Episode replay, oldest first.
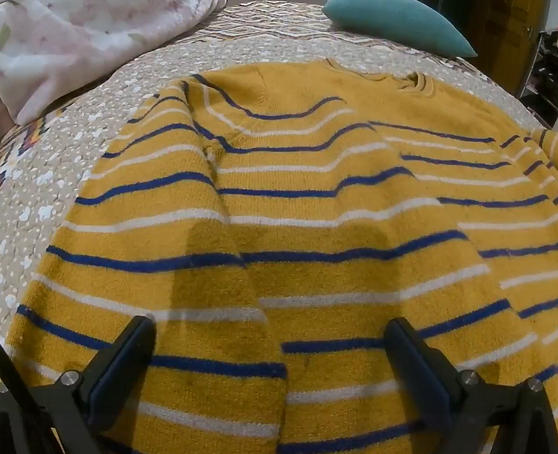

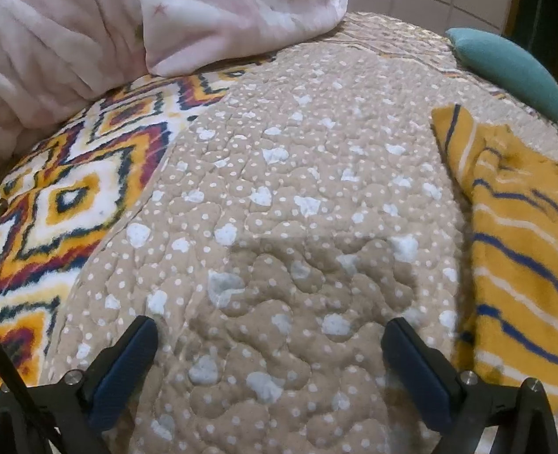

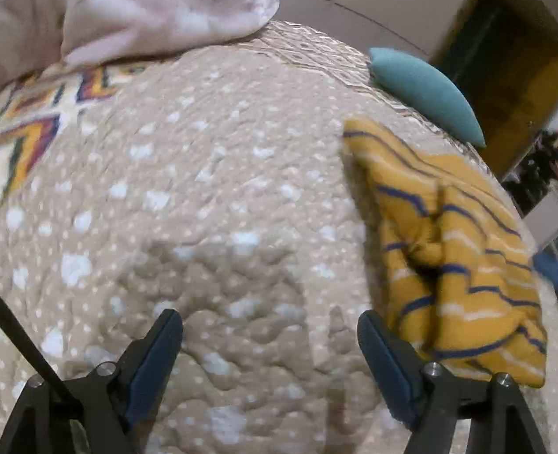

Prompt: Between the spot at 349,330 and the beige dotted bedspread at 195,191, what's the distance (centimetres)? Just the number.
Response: 12.7

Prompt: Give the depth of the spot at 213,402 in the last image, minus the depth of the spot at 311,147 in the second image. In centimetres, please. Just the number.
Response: -9.6

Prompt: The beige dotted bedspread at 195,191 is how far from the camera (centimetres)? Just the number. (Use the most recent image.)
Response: 16.8

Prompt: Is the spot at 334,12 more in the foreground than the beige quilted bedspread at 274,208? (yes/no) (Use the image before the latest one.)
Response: No

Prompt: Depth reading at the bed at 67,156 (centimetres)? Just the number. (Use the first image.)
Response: 18.1

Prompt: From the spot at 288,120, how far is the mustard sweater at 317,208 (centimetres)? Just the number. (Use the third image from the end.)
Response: 9.1

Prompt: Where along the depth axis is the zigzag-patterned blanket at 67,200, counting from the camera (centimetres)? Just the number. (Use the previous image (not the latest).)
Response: 15.9

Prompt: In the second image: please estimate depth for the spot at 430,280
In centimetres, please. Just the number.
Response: 12.7

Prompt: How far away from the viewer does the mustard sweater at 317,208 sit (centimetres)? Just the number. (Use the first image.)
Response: 13.7

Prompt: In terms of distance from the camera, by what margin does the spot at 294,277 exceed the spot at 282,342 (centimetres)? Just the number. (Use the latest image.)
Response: 2.9

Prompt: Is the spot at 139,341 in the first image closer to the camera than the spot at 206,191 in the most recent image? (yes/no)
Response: Yes

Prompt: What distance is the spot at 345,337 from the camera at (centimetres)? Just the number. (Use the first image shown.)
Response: 9.5

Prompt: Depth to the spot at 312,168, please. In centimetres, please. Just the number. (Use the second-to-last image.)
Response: 17.5

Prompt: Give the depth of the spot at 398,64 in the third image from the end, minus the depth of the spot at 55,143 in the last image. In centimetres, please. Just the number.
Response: 22.7

